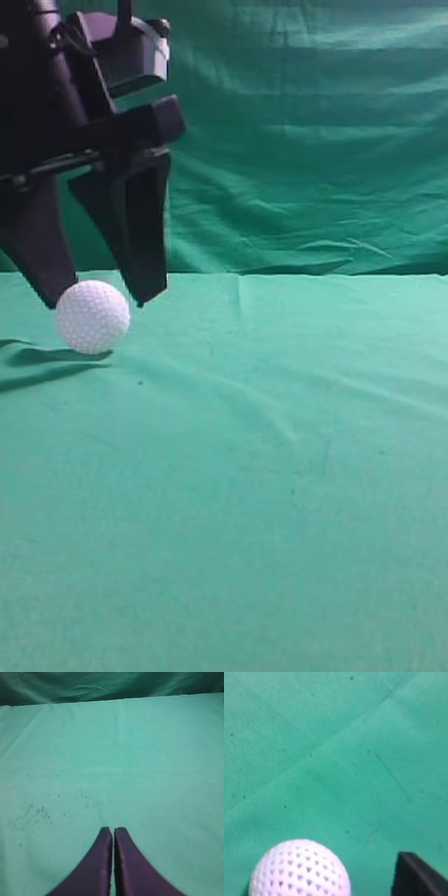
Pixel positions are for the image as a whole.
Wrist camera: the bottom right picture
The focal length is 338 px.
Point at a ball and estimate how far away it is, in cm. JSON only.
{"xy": [299, 893], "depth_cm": 11.9}
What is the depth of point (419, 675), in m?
0.168
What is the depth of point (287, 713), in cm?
15.9
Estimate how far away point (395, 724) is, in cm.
16.7
